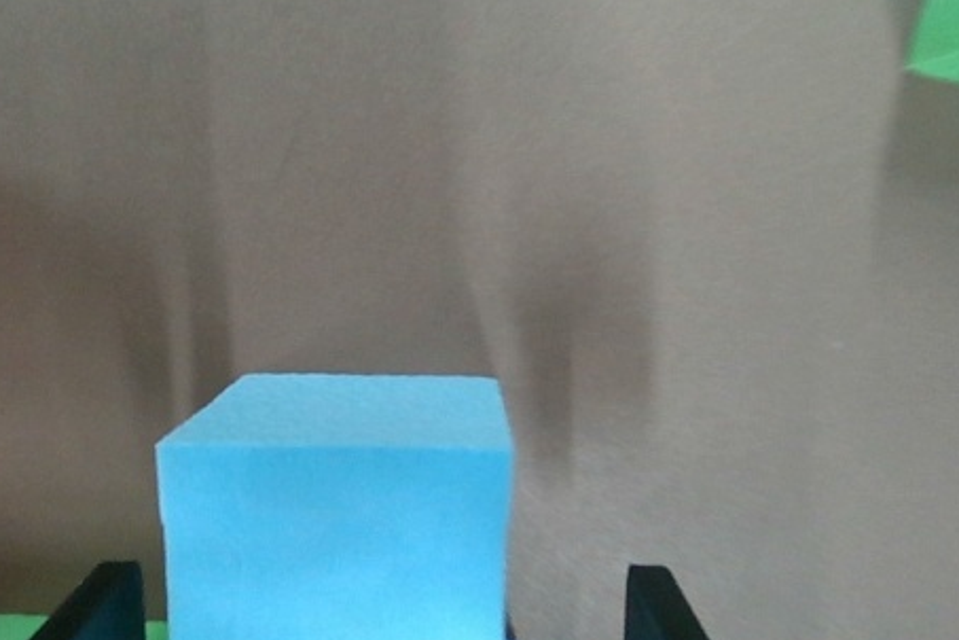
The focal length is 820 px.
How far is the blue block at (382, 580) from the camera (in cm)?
12.8
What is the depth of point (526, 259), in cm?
18.9
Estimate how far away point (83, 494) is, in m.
0.198
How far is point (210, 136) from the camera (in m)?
0.187
